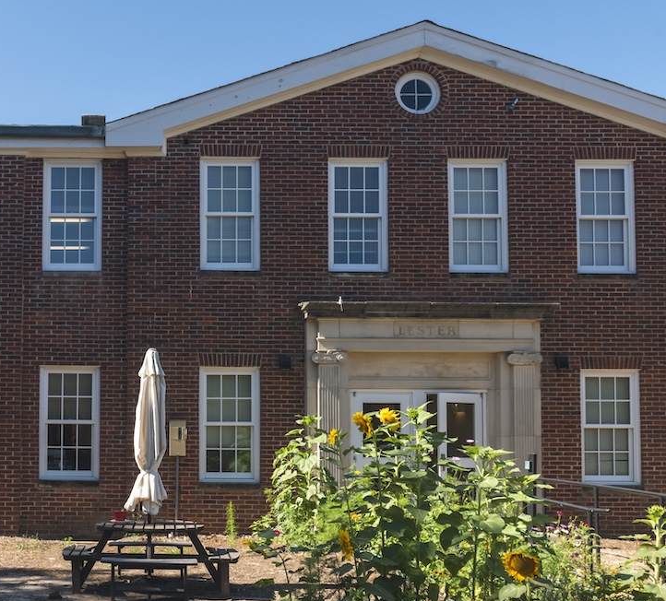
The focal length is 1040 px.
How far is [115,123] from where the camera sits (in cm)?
1655

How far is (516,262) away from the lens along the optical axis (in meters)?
17.0

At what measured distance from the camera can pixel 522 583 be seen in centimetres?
700

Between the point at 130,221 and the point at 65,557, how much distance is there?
7125 mm

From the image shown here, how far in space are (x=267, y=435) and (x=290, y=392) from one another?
78 cm

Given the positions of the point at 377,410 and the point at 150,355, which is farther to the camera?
the point at 377,410

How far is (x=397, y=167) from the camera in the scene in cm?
1699

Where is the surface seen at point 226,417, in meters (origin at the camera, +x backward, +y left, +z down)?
(-16.62, 1.71, 1.87)

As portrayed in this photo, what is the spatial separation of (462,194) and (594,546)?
325 inches

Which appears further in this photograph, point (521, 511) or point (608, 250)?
point (608, 250)

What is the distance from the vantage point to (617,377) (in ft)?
55.9

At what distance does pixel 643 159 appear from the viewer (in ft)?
56.6

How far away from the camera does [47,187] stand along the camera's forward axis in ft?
55.5

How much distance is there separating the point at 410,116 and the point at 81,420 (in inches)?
286

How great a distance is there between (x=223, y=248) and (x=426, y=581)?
396 inches

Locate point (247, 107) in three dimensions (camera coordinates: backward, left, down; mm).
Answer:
(-16917, 1388, -3144)

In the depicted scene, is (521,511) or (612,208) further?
(612,208)

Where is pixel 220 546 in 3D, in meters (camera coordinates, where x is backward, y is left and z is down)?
(-15.25, 1.65, 3.62)

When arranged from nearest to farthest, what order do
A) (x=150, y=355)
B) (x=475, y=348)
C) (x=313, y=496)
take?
1. (x=313, y=496)
2. (x=150, y=355)
3. (x=475, y=348)

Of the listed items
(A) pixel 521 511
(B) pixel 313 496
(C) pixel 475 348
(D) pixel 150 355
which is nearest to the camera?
(A) pixel 521 511

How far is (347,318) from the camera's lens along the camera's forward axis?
642 inches

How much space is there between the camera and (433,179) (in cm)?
1702

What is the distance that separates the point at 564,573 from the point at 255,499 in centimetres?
838
